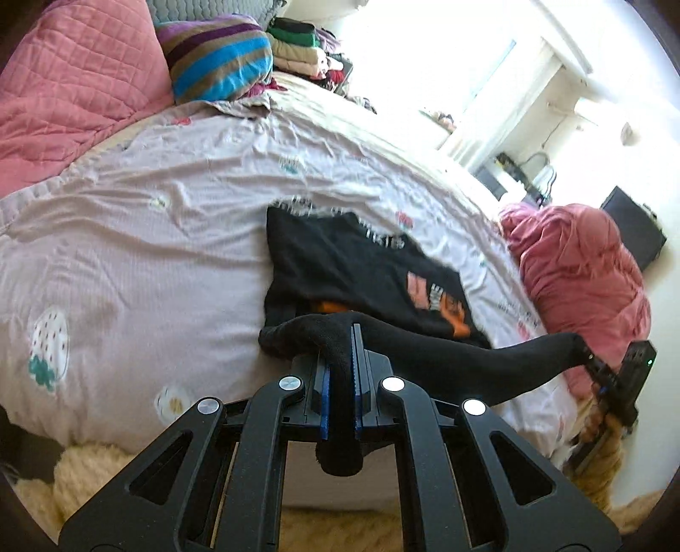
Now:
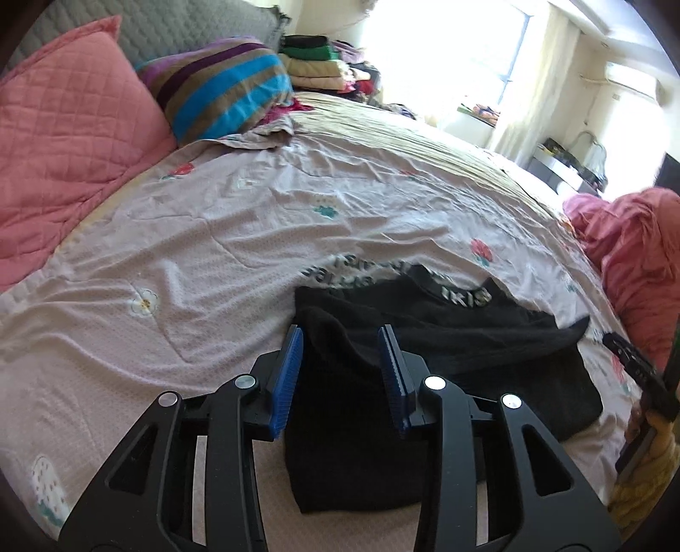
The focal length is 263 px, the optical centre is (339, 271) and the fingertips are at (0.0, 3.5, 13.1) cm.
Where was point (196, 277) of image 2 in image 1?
[199, 193]
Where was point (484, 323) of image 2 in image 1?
[395, 259]
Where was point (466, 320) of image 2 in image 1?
[381, 253]
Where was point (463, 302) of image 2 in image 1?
[380, 243]
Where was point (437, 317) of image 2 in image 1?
[360, 245]
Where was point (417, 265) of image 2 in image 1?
[351, 213]
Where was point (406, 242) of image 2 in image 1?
[346, 199]
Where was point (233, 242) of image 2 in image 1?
[224, 176]
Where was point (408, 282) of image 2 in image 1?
[342, 220]
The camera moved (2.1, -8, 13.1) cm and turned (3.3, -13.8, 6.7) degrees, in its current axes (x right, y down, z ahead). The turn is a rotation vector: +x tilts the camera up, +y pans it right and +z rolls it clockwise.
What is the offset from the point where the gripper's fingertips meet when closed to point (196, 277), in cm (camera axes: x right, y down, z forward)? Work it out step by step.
In image 1: (199, 193)
Lens distortion: too large to triangulate
Depth: about 24.9 cm
Right of the camera: about -15.2 cm
Down from the camera: about 0.7 cm
From the fingertips = (right, down, depth) - fingertips = (-15.2, 0.7, 24.9) - (0.0, 3.5, 13.1) = (-15.2, -2.8, 11.8) cm
Is that point where the fingertips would close? no
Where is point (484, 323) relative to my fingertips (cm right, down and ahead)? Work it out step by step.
In image 1: (395, 259)
Lens distortion: too large to triangulate
Depth: about 29.3 cm
Right of the camera: about 18.5 cm
Down from the camera: about 6.6 cm
From the fingertips = (right, down, depth) - fingertips = (18.5, 6.6, 29.3) - (0.0, 3.5, 13.1) = (18.5, 3.1, 16.2) cm
Is that point where the fingertips would close? no
